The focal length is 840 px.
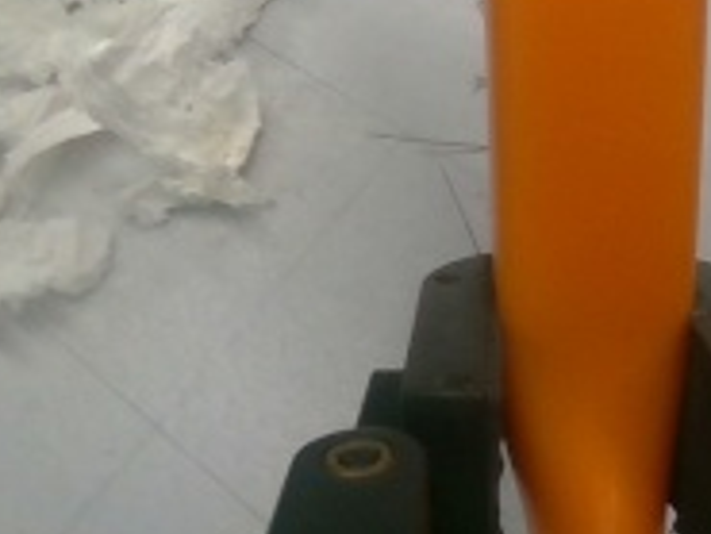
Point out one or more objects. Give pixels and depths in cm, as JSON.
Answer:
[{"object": "brush handle", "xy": [597, 109], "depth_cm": 8.2}]

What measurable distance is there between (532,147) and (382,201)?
0.12m

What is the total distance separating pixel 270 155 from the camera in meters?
0.22

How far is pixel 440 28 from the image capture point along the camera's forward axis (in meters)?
0.22

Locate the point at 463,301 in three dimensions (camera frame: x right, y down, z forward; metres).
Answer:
(0.013, 0.004, 0.096)

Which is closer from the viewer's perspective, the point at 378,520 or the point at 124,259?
the point at 378,520

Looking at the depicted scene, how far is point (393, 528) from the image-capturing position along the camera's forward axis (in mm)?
63

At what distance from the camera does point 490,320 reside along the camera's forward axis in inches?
3.59

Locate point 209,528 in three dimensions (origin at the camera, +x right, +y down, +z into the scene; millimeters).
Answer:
(-30, 56, 187)

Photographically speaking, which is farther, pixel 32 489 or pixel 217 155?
pixel 217 155

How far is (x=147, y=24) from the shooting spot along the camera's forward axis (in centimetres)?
25.2

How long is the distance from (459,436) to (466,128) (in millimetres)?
143

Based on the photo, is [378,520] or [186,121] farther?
[186,121]

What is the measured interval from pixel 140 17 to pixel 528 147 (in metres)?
0.20

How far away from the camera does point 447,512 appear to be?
7.8cm

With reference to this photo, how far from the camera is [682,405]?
0.09m

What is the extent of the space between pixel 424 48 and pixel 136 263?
0.09 metres

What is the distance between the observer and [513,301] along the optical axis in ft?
0.29
